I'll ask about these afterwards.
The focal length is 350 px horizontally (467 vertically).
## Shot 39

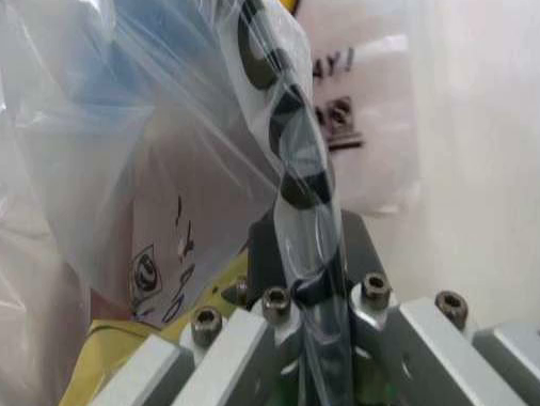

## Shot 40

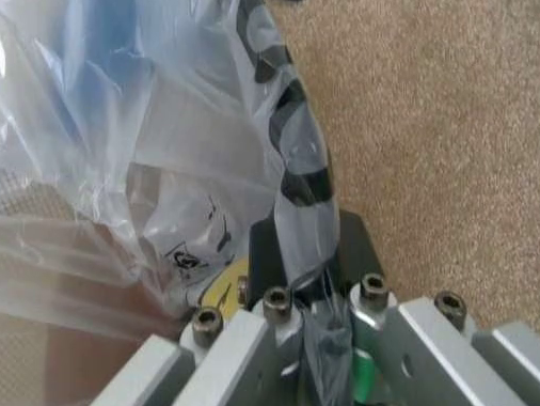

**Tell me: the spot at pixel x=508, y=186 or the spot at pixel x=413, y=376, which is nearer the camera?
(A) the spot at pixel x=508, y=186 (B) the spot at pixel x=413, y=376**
(B) the spot at pixel x=413, y=376

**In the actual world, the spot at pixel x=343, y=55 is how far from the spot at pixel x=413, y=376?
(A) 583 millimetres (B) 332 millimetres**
(B) 332 millimetres

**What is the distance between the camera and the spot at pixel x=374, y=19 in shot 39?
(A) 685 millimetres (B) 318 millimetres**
(B) 318 millimetres

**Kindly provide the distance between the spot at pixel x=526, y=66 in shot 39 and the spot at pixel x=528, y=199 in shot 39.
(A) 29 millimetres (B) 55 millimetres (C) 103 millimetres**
(C) 103 millimetres

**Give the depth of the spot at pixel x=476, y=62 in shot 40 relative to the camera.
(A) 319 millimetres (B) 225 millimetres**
(A) 319 millimetres

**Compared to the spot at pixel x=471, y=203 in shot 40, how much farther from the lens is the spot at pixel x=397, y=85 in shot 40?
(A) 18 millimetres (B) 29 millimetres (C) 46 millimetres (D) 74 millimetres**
(C) 46 millimetres

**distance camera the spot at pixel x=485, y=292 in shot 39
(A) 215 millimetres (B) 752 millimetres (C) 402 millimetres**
(C) 402 millimetres

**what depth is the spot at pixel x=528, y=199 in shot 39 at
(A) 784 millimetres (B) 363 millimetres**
(B) 363 millimetres

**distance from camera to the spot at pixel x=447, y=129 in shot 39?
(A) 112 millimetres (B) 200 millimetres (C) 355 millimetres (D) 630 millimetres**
(C) 355 millimetres

